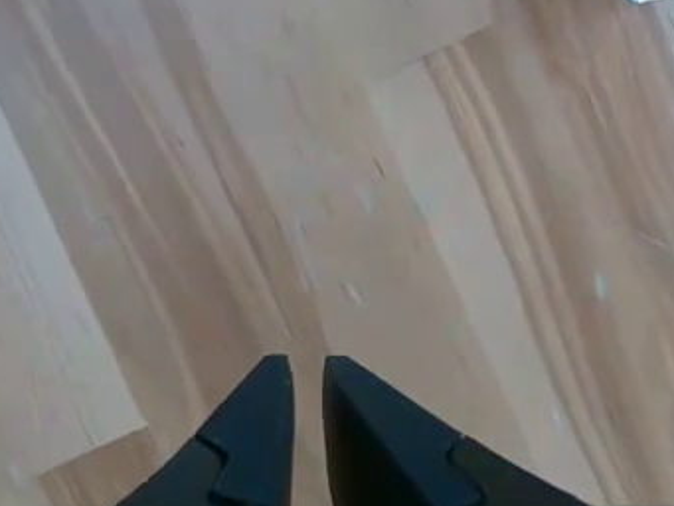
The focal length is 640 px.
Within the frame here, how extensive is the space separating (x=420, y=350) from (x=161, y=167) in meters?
0.083

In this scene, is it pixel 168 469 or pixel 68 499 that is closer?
pixel 168 469

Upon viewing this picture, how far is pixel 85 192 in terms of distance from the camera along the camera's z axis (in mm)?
161

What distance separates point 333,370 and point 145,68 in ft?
0.345

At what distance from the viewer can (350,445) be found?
87mm

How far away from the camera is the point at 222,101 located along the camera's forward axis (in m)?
0.166

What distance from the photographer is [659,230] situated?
0.178 m

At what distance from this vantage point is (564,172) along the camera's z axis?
17.6 cm

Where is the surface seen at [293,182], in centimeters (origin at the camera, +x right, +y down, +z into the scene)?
(-1.2, -1.8, 16.7)

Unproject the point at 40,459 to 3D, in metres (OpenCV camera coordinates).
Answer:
(-0.077, 0.054, 0.157)

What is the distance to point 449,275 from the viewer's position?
17.1 centimetres

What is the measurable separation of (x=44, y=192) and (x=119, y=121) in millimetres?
27

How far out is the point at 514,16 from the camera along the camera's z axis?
0.176 meters

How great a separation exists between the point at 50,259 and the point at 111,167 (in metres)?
0.029

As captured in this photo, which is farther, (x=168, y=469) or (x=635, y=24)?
(x=635, y=24)

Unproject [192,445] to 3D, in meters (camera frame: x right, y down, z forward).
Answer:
(-0.016, 0.022, 0.070)

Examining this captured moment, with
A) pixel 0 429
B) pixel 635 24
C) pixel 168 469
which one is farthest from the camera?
pixel 635 24

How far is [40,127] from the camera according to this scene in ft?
0.524

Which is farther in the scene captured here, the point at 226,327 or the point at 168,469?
the point at 226,327

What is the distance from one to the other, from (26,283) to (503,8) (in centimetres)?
14.4

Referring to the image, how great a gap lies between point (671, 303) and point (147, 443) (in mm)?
141

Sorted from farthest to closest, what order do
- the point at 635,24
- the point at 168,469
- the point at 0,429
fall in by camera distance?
1. the point at 635,24
2. the point at 0,429
3. the point at 168,469

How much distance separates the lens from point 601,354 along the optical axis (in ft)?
0.575
